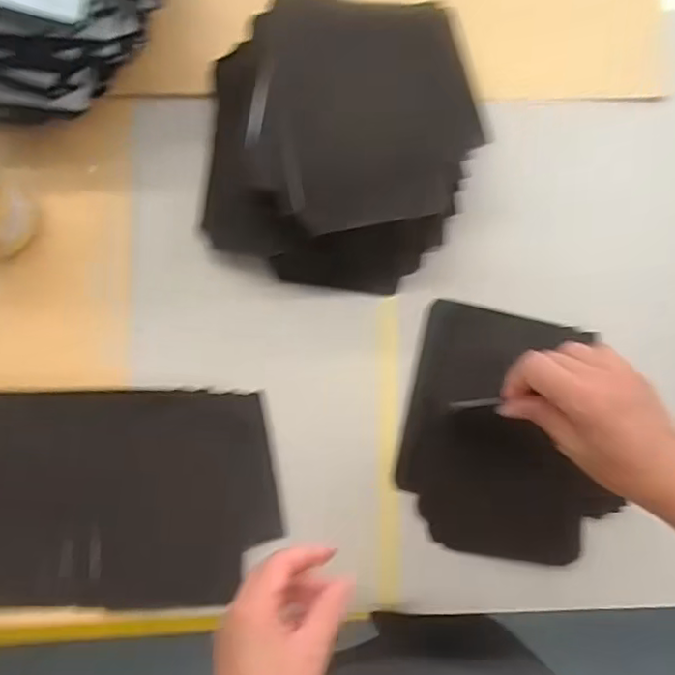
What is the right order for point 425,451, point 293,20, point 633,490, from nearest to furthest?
point 633,490 < point 293,20 < point 425,451

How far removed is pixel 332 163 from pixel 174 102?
0.16 meters

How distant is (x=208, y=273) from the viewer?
0.53 meters

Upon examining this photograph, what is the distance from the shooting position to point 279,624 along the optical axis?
38.3 cm

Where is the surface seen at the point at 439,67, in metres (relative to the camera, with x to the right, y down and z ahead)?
(0.081, -0.215, 0.490)

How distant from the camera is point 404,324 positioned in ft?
1.75

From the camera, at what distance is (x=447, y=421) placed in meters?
0.53

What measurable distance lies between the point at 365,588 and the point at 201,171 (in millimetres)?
377

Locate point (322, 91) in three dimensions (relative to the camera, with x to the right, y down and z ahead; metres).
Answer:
(-0.012, -0.193, 0.482)

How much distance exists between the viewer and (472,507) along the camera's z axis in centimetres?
52.0

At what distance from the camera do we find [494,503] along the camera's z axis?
52.1 cm

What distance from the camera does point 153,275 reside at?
20.77 inches

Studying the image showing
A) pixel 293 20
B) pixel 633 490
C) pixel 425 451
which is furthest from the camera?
pixel 425 451

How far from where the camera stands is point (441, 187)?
498mm

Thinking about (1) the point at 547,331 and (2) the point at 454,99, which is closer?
(2) the point at 454,99

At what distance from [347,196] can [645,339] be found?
41.3 centimetres

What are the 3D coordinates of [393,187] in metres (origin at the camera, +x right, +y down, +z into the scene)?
(0.045, -0.121, 0.495)

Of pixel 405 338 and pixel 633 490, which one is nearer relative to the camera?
pixel 633 490

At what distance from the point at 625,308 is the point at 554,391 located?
14.32 inches

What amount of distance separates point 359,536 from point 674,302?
0.43 metres

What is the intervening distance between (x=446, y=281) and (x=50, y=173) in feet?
1.14

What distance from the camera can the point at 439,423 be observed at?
528mm
